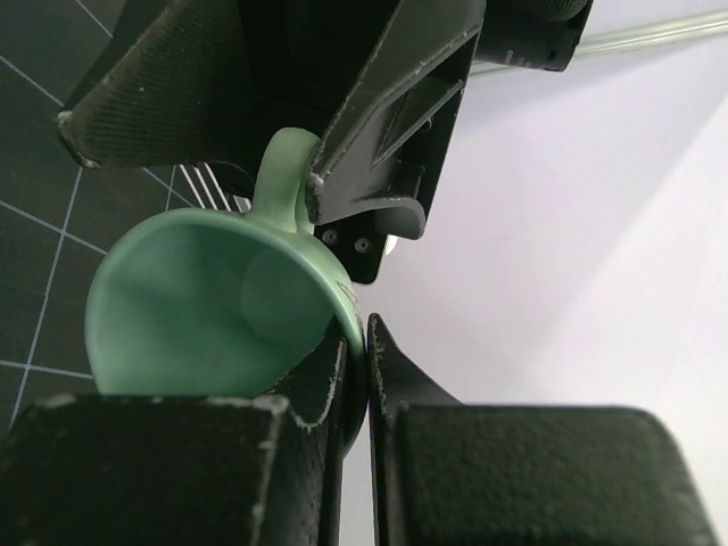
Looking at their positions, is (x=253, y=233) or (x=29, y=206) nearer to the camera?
(x=253, y=233)

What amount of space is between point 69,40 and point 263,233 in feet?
1.319

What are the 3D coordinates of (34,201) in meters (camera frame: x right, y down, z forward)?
(-0.255, -0.055, 0.340)

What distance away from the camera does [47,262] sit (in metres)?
0.345

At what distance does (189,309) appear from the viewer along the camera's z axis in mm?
157

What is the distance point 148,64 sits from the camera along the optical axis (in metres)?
0.105

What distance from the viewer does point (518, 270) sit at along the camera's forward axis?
2.594ft

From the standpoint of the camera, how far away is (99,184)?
15.76 inches

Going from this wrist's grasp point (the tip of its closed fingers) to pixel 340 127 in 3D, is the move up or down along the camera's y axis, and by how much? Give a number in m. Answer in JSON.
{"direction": "up", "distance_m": 0.049}

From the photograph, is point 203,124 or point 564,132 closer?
point 203,124

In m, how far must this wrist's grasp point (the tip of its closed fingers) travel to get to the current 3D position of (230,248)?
0.050

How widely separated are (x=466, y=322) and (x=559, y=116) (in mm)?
448

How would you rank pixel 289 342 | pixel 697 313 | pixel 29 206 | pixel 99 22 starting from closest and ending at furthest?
pixel 289 342, pixel 29 206, pixel 99 22, pixel 697 313

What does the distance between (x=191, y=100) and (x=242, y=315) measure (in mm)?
78

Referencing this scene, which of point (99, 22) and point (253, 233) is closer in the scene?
point (253, 233)

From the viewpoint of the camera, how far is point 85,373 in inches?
14.56

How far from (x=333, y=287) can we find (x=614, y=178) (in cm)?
84.1

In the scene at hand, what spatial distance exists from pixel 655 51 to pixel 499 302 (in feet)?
1.909

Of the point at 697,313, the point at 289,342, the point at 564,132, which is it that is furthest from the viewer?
the point at 564,132

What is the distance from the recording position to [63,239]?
0.361m

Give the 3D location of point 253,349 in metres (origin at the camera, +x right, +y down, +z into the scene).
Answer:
(-0.043, 0.030, 0.172)

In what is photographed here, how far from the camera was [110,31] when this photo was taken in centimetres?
42.7

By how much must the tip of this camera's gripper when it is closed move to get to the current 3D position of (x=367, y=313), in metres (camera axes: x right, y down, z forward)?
(0.007, 0.058, 0.687)

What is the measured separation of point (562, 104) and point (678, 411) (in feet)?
1.918

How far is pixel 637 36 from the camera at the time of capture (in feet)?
2.721

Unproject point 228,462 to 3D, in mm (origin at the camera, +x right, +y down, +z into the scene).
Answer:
(-10, 14, 34)

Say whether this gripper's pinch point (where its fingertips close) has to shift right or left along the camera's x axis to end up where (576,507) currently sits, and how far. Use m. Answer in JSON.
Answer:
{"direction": "right", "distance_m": 0.017}
